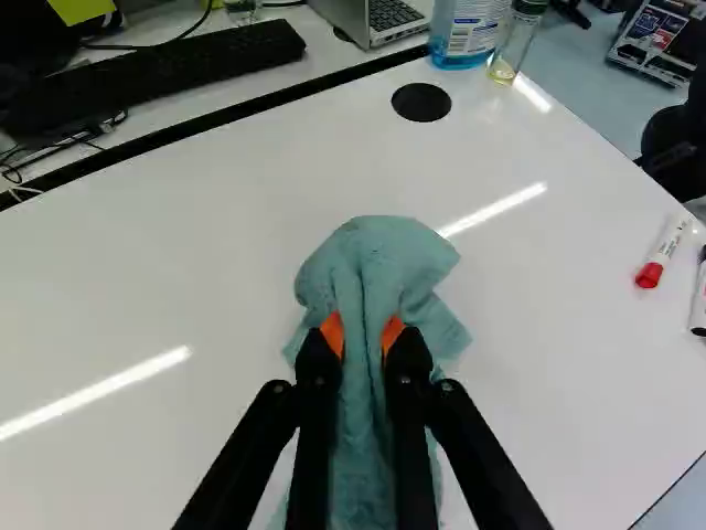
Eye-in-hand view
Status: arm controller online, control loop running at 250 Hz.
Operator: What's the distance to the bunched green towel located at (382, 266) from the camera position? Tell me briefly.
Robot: About 14.7 cm from the camera.
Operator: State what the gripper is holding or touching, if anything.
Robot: The gripper is touching a crumpled blue-green cloth.
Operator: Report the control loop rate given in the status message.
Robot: The control loop is running at 250 Hz.
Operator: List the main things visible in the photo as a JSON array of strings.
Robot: ["cloth", "gripper", "white table", "black keyboard", "laptop", "bottles", "black disc", "markers", "cables"]
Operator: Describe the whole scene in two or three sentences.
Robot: A glossy white tabletop fills most of the view, with a black round disc near the far side and markers at the right. Beyond it, a second white surface holds a black keyboard, part of a laptop and some cables, while bottles stand near the far edge. A black gripper with orange tips reaches in from the bottom, over a crumpled blue-green cloth.
